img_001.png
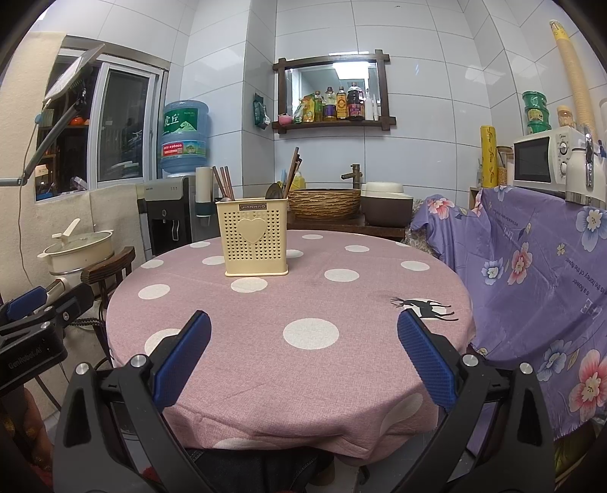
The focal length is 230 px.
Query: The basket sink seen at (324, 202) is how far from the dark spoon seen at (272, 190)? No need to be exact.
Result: 0.59 meters.
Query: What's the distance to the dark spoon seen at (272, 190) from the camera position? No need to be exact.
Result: 0.48 meters.
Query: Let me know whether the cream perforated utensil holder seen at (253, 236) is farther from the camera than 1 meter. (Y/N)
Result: N.
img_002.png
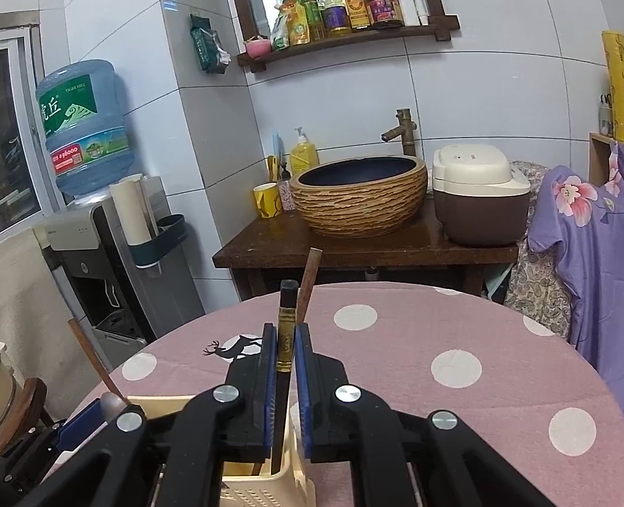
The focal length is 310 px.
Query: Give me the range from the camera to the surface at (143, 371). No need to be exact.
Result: 0.45 meters.
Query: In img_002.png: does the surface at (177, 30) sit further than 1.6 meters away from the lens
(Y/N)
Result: N.
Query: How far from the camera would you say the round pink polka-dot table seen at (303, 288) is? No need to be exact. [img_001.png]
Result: 0.42 meters.
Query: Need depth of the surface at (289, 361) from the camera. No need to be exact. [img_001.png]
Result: 0.24 meters.
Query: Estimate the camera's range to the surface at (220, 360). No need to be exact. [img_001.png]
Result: 0.23 meters.
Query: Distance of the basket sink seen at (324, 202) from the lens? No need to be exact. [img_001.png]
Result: 1.04 meters.
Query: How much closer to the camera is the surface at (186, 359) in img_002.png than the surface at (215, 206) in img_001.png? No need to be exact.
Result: 0.58 meters.
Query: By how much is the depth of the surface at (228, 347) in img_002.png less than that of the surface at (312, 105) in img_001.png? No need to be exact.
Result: 0.76 meters.
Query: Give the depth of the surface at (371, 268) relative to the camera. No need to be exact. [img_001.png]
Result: 0.51 meters.
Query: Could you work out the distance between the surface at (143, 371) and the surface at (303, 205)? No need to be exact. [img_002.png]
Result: 0.54 meters.
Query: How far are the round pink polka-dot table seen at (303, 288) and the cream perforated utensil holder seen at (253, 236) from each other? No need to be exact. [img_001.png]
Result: 0.14 meters.
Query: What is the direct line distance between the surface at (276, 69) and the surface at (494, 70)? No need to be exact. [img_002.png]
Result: 0.78 meters.
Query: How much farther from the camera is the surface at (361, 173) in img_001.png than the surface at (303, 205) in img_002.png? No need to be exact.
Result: 0.51 meters.
